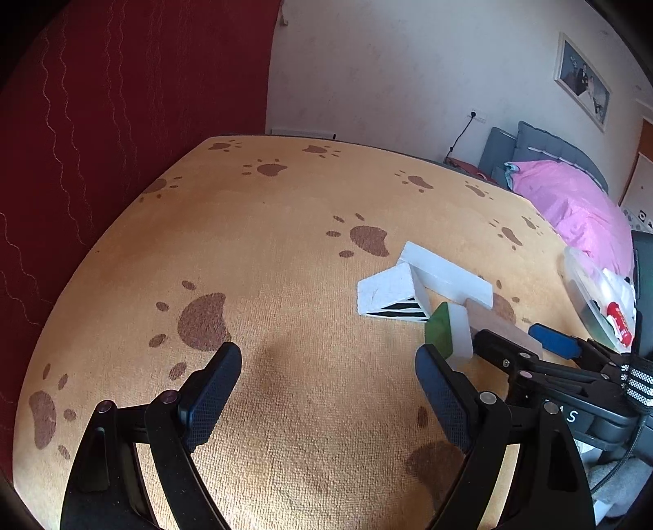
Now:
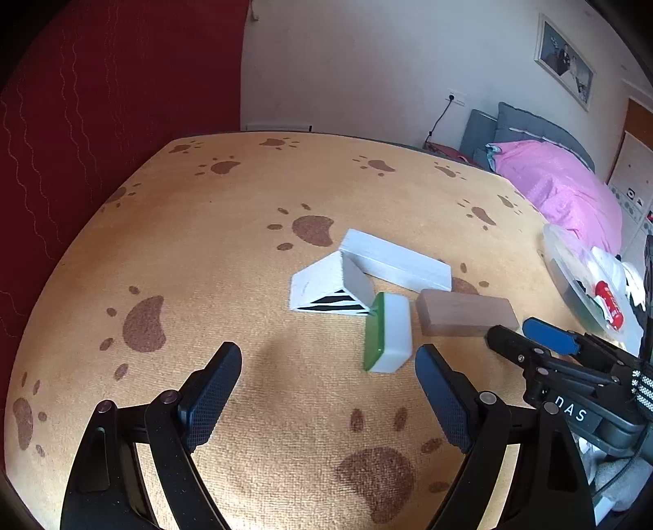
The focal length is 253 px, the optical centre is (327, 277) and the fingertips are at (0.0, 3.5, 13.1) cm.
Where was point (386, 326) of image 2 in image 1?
[452, 333]
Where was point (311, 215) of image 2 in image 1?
[365, 225]
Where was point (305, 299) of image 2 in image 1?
[375, 305]
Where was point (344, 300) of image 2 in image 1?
[411, 307]
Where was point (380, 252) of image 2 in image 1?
[434, 265]
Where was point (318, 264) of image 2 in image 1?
[385, 273]
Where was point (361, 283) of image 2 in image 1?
[422, 293]
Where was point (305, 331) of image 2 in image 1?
[374, 335]
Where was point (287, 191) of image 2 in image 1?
[339, 199]
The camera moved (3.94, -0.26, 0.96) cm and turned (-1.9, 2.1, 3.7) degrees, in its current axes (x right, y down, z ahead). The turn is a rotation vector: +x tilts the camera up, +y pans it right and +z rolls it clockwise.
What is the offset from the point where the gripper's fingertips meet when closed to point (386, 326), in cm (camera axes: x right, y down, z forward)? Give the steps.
Match in image 1: (452, 333)
Lens distortion: too large to triangulate
Depth by eye ~ 12.7 cm
Right of the camera ~ 3.1 cm
Down from the camera ~ 2.6 cm
Offset = (right, down, depth) - fingertips = (3.1, 2.6, 12.7) - (0.0, 3.5, 13.1) = (3.1, -0.9, -0.4) cm
Is that point where the fingertips would close? maybe
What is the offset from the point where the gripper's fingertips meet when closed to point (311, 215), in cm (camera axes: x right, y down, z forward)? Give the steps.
Match in image 1: (365, 225)
Lens distortion: small
Corrected for the turn = (365, 225) rotated by (1.9, -2.1, -3.7) degrees = (352, 214)
Parallax in x = 352 - 311 = 41 px
Pixels from centre = 352 - 327 = 25 px
Depth = (focal length * move right - pixels from centre * move ahead) / parallax = (253 * 3.94 - 25 * 0.96) / 41 = (996.82 - 24) / 41 = 972.82 / 41 = 23.7 cm
Right of the camera = (x - centre x) * depth / focal length = (311 - 327) * 23.7 / 253 = -1.5 cm
Down from the camera = (y - centre y) * depth / focal length = (215 - 277) * 23.7 / 253 = -5.8 cm
Offset = (right, down, depth) - fingertips = (-1.5, -5.8, 23.7) - (0.0, 3.5, 13.1) = (-1.5, -9.3, 10.6) cm
Is that point where the fingertips would close? no
